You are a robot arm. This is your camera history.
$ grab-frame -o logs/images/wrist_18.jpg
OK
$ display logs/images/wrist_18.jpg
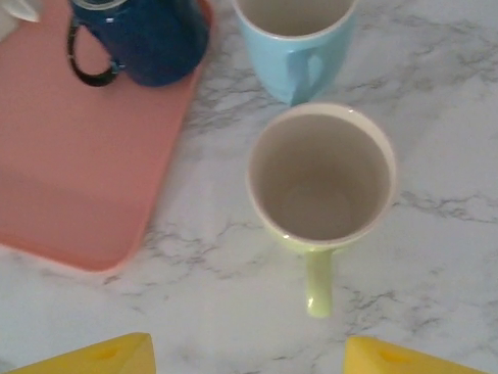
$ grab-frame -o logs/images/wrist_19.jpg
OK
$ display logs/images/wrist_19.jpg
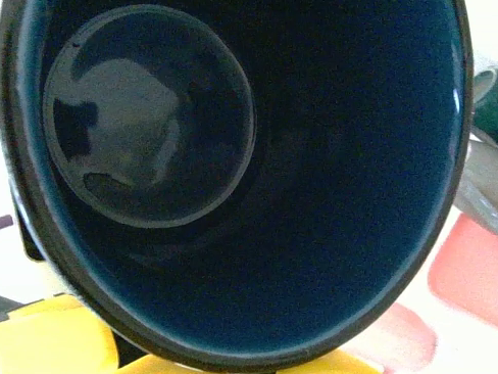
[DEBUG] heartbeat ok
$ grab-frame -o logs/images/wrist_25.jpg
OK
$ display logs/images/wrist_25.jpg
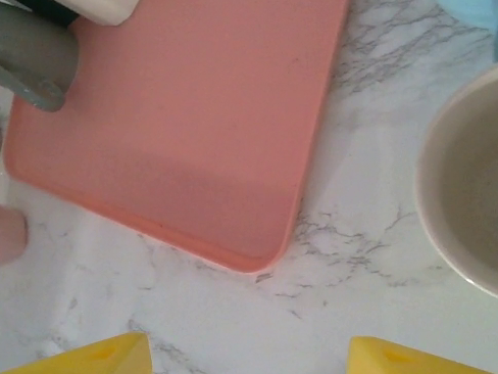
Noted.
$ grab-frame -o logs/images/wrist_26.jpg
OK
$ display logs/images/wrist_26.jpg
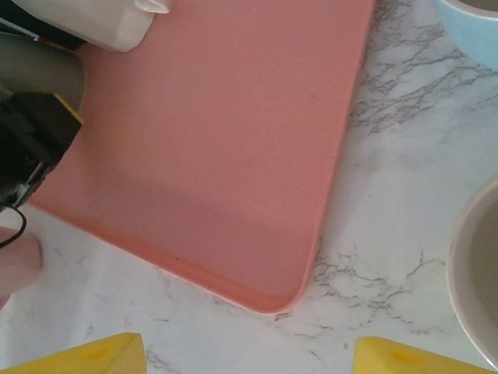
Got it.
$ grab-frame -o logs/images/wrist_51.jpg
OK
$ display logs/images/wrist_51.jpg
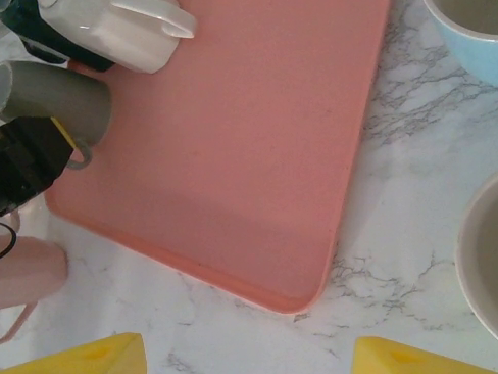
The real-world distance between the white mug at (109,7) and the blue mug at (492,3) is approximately 28.2 centimetres.
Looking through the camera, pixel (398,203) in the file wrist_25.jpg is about 24.4 centimetres away.
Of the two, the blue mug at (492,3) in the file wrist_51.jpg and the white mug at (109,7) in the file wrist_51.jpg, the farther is the white mug.
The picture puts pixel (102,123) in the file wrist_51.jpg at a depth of 44.5 centimetres.
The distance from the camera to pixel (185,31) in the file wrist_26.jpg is 34.7 centimetres.
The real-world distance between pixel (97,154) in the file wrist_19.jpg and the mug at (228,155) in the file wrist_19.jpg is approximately 4.3 centimetres.
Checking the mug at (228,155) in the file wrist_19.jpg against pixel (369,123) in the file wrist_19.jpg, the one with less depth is pixel (369,123) in the file wrist_19.jpg.
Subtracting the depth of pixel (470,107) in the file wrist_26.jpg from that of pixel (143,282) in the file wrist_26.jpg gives 13.4 centimetres.
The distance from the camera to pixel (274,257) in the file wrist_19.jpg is 10.6 centimetres.
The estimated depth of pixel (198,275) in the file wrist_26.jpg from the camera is 32.4 centimetres.
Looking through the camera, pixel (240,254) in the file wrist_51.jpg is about 33.6 centimetres away.
